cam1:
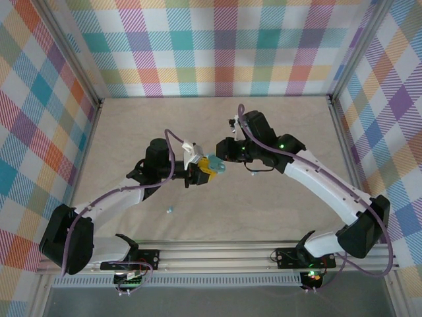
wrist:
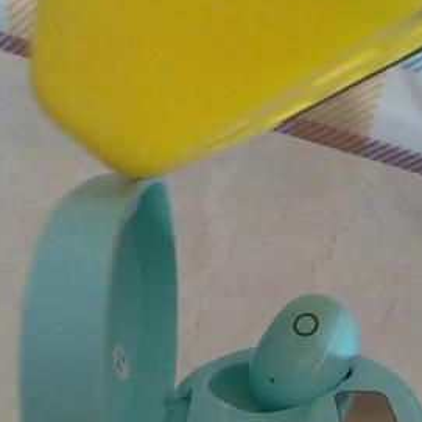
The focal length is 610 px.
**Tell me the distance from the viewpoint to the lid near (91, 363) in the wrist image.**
58 millimetres, roughly.

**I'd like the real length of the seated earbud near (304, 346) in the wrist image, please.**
I make the seated earbud near (304, 346) in the wrist image about 20 millimetres.

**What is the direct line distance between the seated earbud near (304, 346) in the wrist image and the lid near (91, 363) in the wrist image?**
About 41 millimetres.

